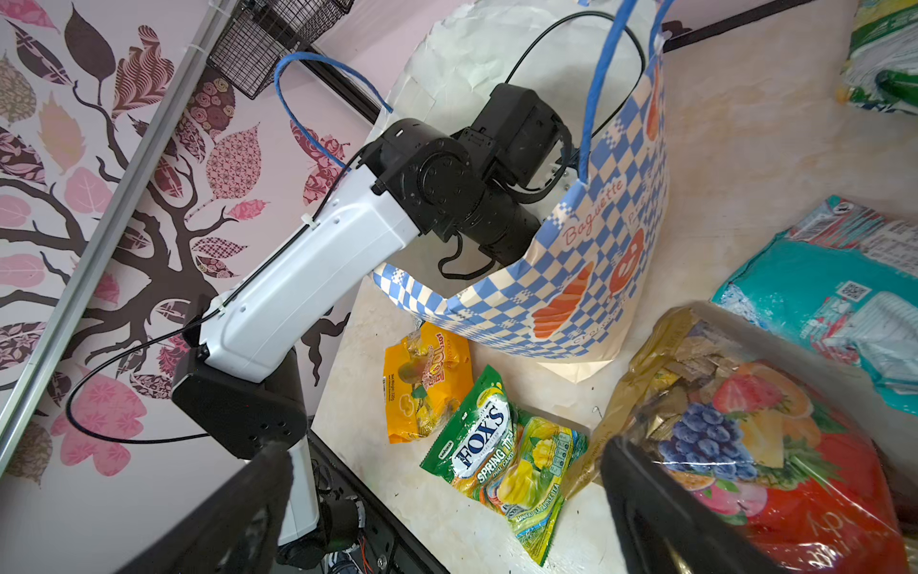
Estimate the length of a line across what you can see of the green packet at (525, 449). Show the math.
Physical size: about 11.8 cm
Edge pixels: (485, 505), (547, 420)
Size in the image = sqrt((547 - 485)^2 + (505 - 420)^2) = 105 px
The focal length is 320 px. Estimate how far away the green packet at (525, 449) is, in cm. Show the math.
Depth = focal length * physical size / size in the image = 320 * 11.8 / 105 = 36.0 cm
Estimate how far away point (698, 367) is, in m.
0.273
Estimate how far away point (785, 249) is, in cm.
28.5
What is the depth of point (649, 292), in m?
0.370
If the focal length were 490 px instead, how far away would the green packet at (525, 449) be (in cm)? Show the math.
Depth = focal length * physical size / size in the image = 490 * 11.8 / 105 = 55.1 cm
